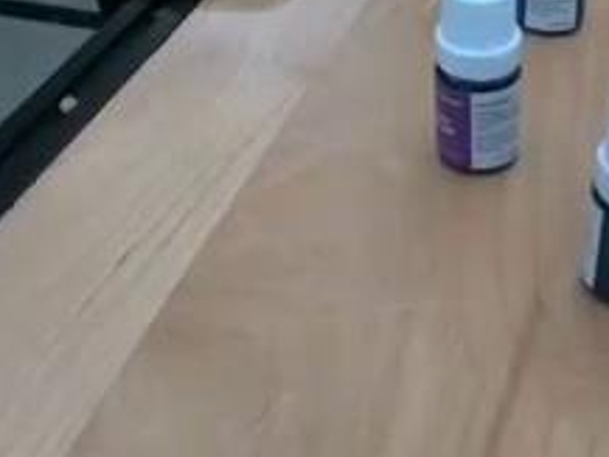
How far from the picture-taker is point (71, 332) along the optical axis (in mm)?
184

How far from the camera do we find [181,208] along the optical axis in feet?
0.687

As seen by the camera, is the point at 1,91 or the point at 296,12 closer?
the point at 296,12

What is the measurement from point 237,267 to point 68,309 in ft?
0.105

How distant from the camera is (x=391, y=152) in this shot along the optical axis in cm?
21.6

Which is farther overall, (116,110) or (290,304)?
(116,110)

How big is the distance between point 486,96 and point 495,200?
0.023 m

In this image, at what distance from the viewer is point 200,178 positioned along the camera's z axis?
0.711ft

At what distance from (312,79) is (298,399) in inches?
4.14

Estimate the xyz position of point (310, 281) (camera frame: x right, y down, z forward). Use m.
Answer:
(0.002, 0.011, 0.186)

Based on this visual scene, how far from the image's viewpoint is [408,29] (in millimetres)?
259

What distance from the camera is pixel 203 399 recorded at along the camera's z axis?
16.7 centimetres

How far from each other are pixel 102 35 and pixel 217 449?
149mm

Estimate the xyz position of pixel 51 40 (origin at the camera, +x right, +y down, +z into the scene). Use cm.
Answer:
(-49.5, -37.8, 211.4)

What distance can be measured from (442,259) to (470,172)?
0.028 m

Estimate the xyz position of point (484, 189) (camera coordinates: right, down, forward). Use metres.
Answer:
(0.040, -0.009, 0.203)

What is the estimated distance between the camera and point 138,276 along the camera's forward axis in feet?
0.637

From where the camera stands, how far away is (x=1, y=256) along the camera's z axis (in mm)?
204

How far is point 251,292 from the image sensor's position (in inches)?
7.34

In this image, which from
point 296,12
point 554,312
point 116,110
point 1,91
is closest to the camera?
point 554,312

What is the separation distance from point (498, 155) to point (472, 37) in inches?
1.12

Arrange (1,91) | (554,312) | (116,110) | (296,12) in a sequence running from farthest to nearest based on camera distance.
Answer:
(1,91)
(296,12)
(116,110)
(554,312)
